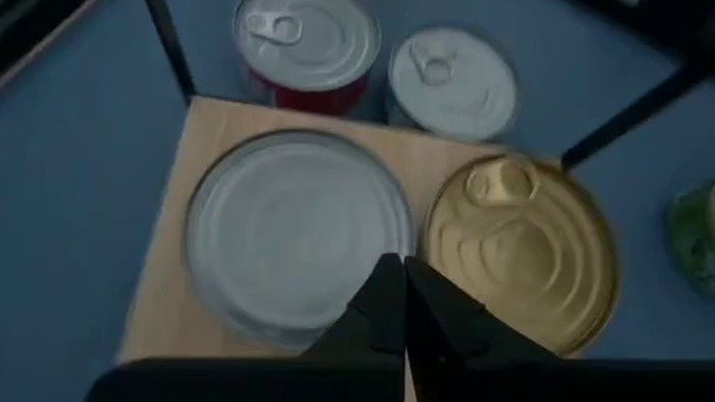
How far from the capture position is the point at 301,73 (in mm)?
239

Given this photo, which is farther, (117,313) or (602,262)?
(117,313)

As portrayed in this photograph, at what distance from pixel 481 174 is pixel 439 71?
0.09 meters

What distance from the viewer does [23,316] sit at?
0.659ft

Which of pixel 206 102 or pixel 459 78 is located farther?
pixel 459 78

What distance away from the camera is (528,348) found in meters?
0.06

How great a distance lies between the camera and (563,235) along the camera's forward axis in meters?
0.19

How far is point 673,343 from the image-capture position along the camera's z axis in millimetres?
243

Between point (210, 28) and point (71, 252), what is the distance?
0.541ft

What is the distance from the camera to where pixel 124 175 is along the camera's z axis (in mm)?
233

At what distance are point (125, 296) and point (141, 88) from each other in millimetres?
127

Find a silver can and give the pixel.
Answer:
(296, 232)

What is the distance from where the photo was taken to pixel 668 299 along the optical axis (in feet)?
0.83

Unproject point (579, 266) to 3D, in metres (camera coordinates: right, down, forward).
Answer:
(0.102, 0.030, 0.181)

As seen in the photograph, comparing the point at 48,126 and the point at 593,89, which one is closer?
the point at 48,126

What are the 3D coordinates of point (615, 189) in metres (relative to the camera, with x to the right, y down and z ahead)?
(0.183, -0.008, 0.277)

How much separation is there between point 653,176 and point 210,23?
1.091 feet

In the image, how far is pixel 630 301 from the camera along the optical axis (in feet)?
0.82
